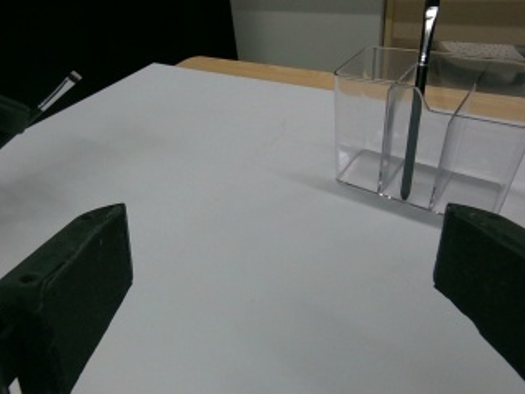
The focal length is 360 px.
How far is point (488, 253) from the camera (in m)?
0.079
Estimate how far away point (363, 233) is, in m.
0.271
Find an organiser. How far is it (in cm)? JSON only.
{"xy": [481, 102], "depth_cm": 26.1}
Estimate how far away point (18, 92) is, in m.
1.194
